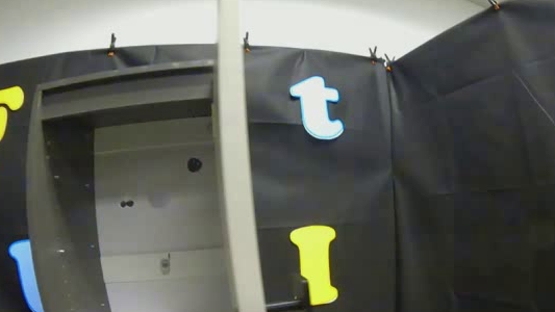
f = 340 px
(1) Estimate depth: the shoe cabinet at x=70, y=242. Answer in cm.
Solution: 58.6 cm or so.
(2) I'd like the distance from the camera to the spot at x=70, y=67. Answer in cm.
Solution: Its depth is about 101.1 cm.
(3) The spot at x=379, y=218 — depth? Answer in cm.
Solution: 112.5 cm or so.
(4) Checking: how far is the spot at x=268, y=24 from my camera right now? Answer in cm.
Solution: Around 133.5 cm.
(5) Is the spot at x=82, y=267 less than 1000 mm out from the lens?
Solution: Yes
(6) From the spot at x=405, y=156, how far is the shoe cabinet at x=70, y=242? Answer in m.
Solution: roughly 1.092 m
